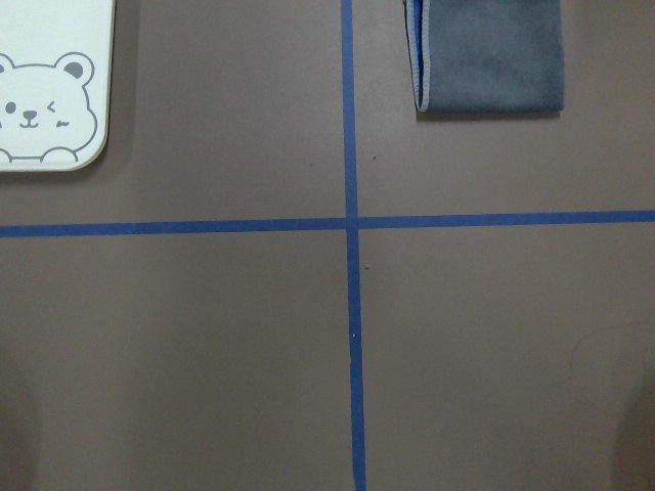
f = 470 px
Please tell me the depth of the surface at (x=575, y=180) as seen from the camera. Measure in cm.

Approximately 40.3 centimetres.

I want to know how far the surface at (x=189, y=280) is from the camera. Measure in cm.

Roughly 38.9 centimetres from the viewpoint.

Taking 25 centimetres as the threshold, is the surface at (x=263, y=463) beyond it from the camera? (yes/no)

yes

distance from camera to the surface at (x=200, y=187) in cm?

Somewhere near 40.0 centimetres.

If you stretched a string from the surface at (x=477, y=394) straight to the surface at (x=575, y=180), how long would it be in cm?

Straight line: 19.9 centimetres.

I want to know how far the surface at (x=477, y=394) is from the camera. Measure in cm.

Close to 37.7 centimetres.

What depth does the camera see the surface at (x=344, y=407) at in cm?

Around 37.5 centimetres.

How far is the surface at (x=617, y=415) from me, looking through this camera in cm?

About 37.6 centimetres from the camera.

